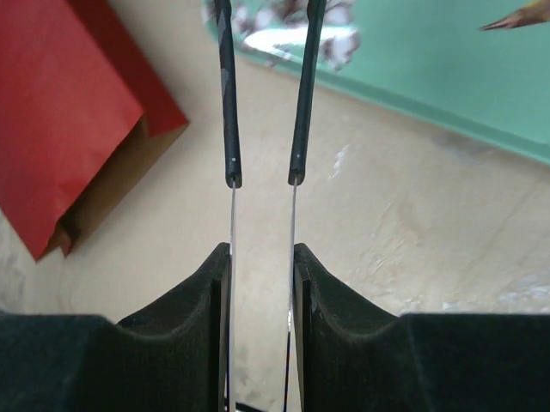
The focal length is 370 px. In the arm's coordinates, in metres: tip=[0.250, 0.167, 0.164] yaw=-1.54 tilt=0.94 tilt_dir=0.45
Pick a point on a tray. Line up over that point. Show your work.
Tray: pixel (518, 86)
Where the gripper would land: (361, 220)
Offset right in the picture ≈ 0.097 m
Offset up in the picture ≈ 0.086 m
Picture right, in the arm's axes = (cos(yaw), sin(yaw)) = (cos(-1.54), sin(-1.54)) = (0.031, -1.000)
Picture up, in the arm's axes = (-sin(yaw), cos(yaw)) = (1.000, 0.031)
Move = offset right · picture right + offset up · picture up = 0.097 · (0.031, -1.000) + 0.086 · (1.000, 0.031) = (0.089, -0.094) m
Target = tip + move = (0.250, 0.167) + (0.089, -0.094) = (0.339, 0.073) m
Distance to move = √(0.089² + (-0.094)²) = 0.129 m
Lined up before moving (within 0.02 m)? 0.129 ≥ 0.02, so no
